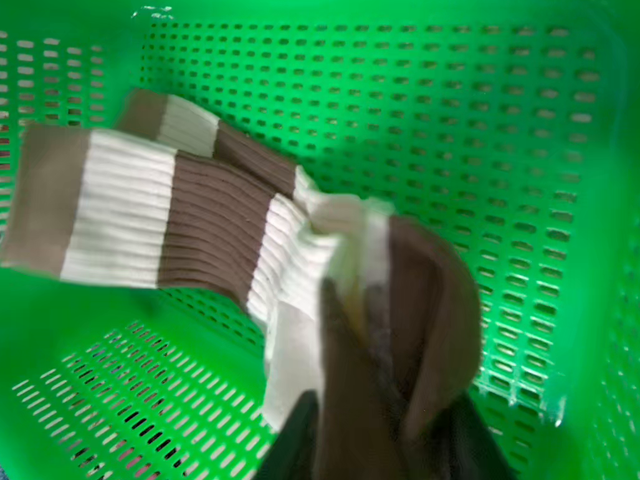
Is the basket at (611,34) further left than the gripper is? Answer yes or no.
No
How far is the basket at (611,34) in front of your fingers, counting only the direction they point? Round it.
That'd be 8 cm.
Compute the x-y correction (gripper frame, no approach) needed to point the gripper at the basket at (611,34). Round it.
You'd move 8 cm right and 7 cm up.
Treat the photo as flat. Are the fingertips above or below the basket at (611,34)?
The fingertips appear below the basket at (611,34) in the photo.
